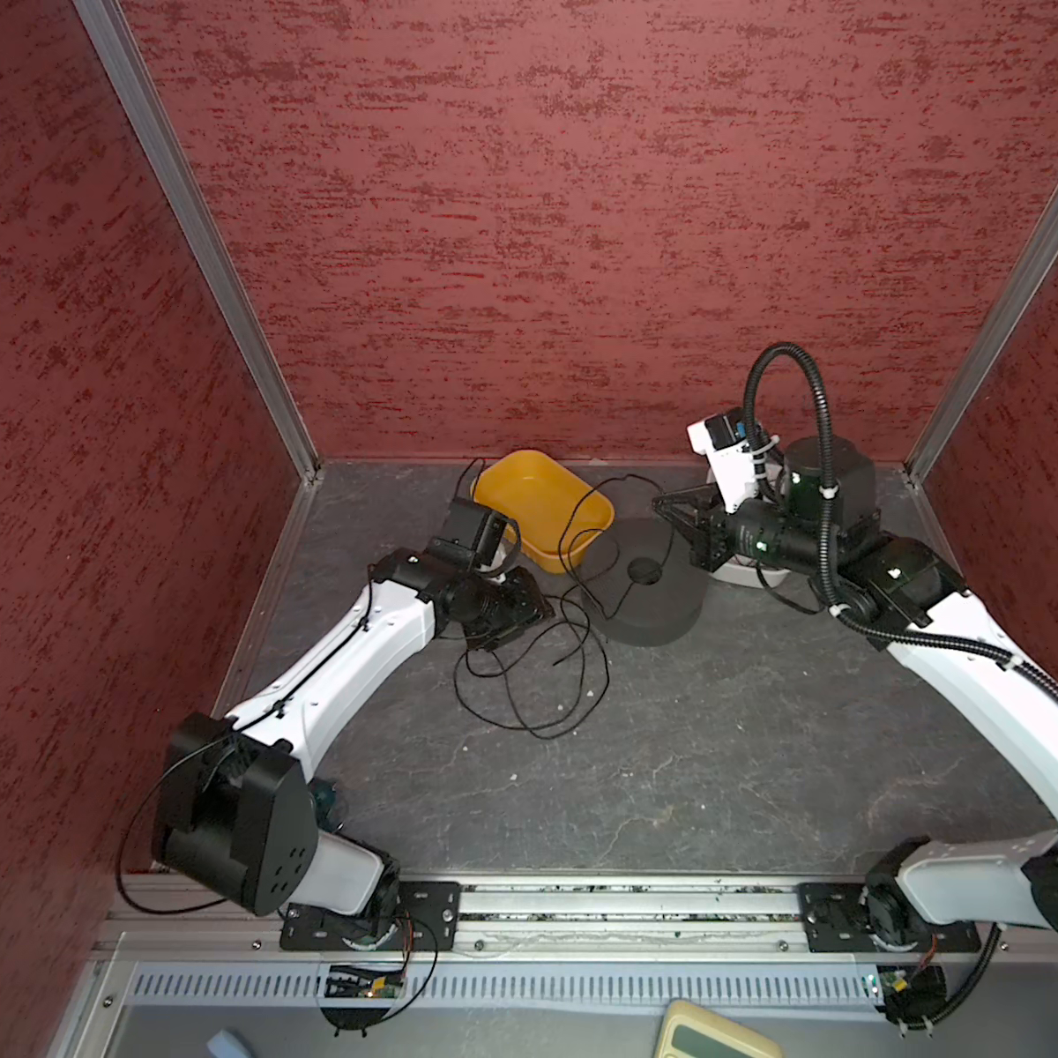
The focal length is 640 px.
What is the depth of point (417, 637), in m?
0.573
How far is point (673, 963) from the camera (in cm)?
73.8
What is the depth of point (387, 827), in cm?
82.7
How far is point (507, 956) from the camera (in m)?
0.740
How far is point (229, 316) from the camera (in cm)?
100.2
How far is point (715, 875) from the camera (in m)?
0.800
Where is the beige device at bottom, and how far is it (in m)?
(687, 1029), 0.674 m
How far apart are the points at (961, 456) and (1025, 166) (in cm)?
47.2
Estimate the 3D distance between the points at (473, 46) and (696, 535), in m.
0.620
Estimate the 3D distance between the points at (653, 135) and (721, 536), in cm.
54.3
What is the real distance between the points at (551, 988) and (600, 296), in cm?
91.6
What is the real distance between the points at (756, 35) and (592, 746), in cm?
90.3
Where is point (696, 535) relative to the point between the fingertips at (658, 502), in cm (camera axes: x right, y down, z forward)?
3.4, 3.5, -4.5
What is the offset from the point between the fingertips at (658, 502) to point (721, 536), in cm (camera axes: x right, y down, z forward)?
5.1, 3.6, -8.2
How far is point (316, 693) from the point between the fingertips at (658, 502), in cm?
38.3
